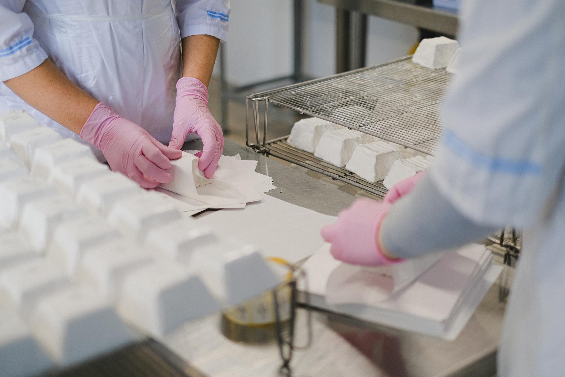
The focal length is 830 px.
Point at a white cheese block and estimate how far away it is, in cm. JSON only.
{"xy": [78, 326], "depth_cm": 78.5}
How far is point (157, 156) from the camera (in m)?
1.18
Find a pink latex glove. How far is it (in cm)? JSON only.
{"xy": [197, 122], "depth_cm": 132.1}
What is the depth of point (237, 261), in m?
0.84
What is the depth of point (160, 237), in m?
0.88
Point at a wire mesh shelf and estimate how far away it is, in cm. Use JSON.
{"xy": [367, 112], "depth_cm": 134.2}
